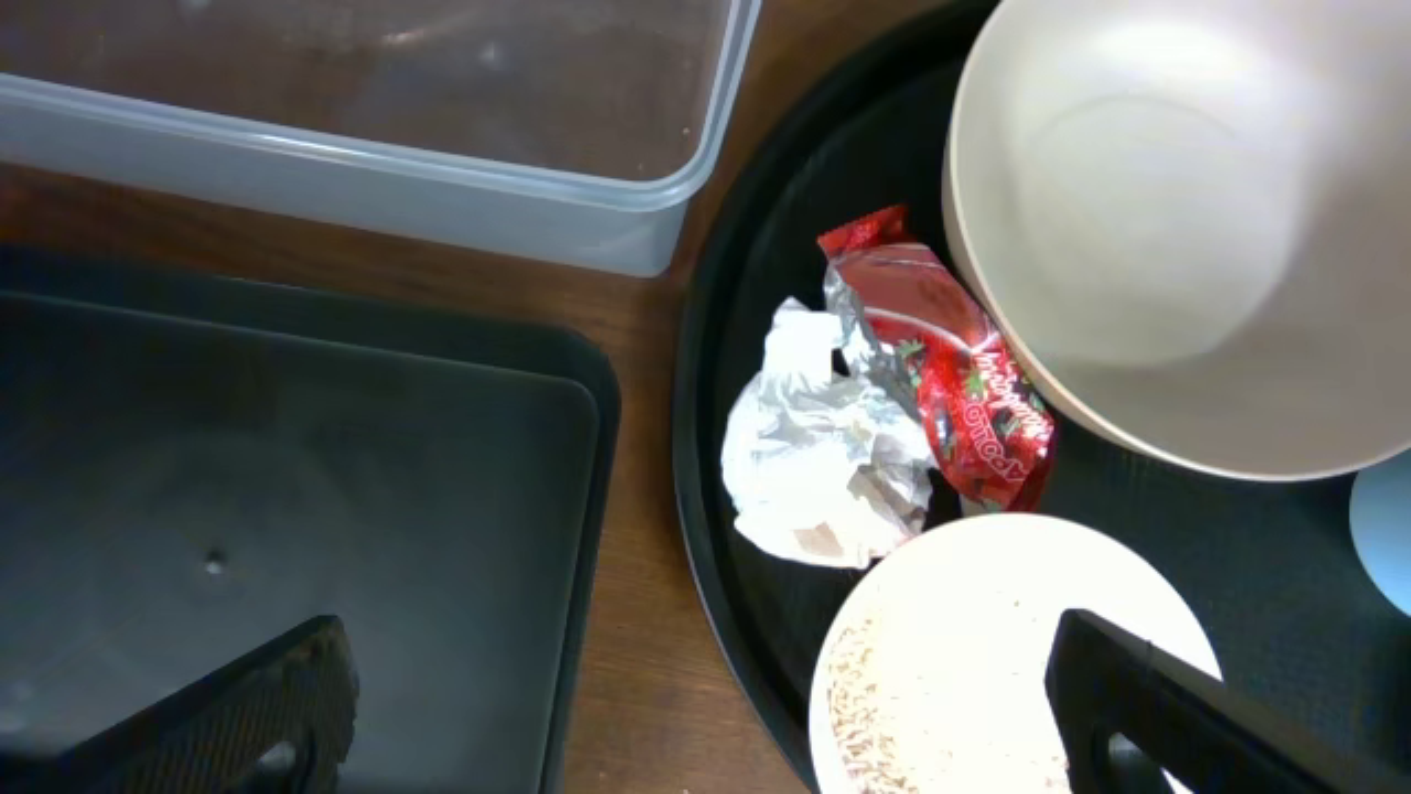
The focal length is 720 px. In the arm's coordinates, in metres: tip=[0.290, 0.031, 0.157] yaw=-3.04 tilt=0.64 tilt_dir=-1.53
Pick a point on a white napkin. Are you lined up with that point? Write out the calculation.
White napkin: at (825, 455)
Where the gripper would land if it went straight down: (680, 573)
Offset right in the image ≈ 0.045 m
Offset up in the image ≈ 0.040 m
Image right, in the arm's axes = (cos(yaw), sin(yaw)) = (cos(-3.04), sin(-3.04)) = (-0.995, -0.101)
Image up, in the arm's axes = (-sin(yaw), cos(yaw)) = (0.101, -0.995)
Move = offset right · image right + offset up · image up = 0.045 · (-0.995, -0.101) + 0.040 · (0.101, -0.995) = (-0.041, -0.044) m
New position = tip + move = (0.290, 0.031) + (-0.041, -0.044) = (0.249, -0.013) m
Distance to move = √((-0.041)² + (-0.044)²) = 0.060 m
Lined up (within 0.02 m)? 0.060 ≥ 0.02, so no
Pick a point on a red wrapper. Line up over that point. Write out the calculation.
Red wrapper: at (986, 417)
Where the gripper would land if it went straight down: (680, 573)
Offset right in the image ≈ 0.101 m
Offset up in the image ≈ 0.054 m
Image right, in the arm's axes = (cos(yaw), sin(yaw)) = (cos(-3.04), sin(-3.04)) = (-0.995, -0.101)
Image up, in the arm's axes = (-sin(yaw), cos(yaw)) = (0.101, -0.995)
Move = offset right · image right + offset up · image up = 0.101 · (-0.995, -0.101) + 0.054 · (0.101, -0.995) = (-0.095, -0.064) m
New position = tip + move = (0.290, 0.031) + (-0.095, -0.064) = (0.195, -0.033) m
Distance to move = √((-0.095)² + (-0.064)²) = 0.115 m
Lined up already (within 0.02 m)? 0.115 ≥ 0.02, so no
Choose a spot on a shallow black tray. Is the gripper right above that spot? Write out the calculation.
Shallow black tray: at (1246, 543)
Where the gripper would land if it went straight down: (680, 573)
Offset right in the image ≈ 0.215 m
Offset up in the image ≈ 0.012 m
Image right, in the arm's axes = (cos(yaw), sin(yaw)) = (cos(-3.04), sin(-3.04)) = (-0.995, -0.101)
Image up, in the arm's axes = (-sin(yaw), cos(yaw)) = (0.101, -0.995)
Move = offset right · image right + offset up · image up = 0.215 · (-0.995, -0.101) + 0.012 · (0.101, -0.995) = (-0.213, -0.034) m
New position = tip + move = (0.290, 0.031) + (-0.213, -0.034) = (0.077, -0.003) m
Distance to move = √((-0.213)² + (-0.034)²) = 0.216 m
Lined up (within 0.02 m)? 0.216 ≥ 0.02, so no
